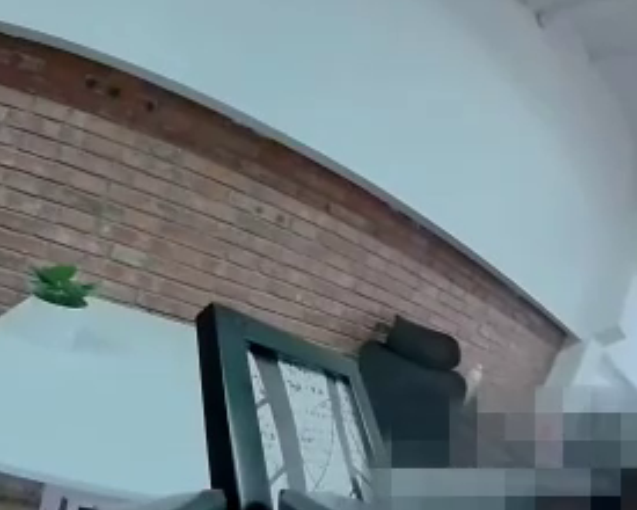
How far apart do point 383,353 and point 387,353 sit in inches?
0.86

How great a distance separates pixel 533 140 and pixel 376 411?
1539 mm

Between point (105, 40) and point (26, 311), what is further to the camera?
point (105, 40)

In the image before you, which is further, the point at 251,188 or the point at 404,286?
the point at 404,286

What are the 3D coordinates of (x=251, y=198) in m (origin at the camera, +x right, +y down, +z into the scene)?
(-0.225, -0.198, 1.195)

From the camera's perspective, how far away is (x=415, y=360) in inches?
54.54

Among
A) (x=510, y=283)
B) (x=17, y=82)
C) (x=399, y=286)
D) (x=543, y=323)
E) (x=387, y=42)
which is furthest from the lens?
(x=543, y=323)

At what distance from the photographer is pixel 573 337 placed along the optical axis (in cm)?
240.6

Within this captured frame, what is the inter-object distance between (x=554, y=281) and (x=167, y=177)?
2.132 m

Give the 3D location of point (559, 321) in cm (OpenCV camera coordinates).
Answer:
(159.3, 37.5, 213.8)

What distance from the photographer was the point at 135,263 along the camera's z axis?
1.021 m

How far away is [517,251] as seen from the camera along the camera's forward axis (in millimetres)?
1746

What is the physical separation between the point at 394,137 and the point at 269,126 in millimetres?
482

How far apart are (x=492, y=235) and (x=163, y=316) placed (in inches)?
57.72

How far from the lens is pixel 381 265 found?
4.921 feet

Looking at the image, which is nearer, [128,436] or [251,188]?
[128,436]

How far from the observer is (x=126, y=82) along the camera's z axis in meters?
0.956

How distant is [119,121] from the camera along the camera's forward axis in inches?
37.79

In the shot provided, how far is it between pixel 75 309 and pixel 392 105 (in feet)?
3.974

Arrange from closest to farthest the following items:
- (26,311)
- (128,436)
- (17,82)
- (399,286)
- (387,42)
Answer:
(128,436) → (26,311) → (17,82) → (387,42) → (399,286)

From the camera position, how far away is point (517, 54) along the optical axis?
1.612 m

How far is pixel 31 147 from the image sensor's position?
0.833 meters

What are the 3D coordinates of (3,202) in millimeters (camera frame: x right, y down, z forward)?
(-923, -198, 802)
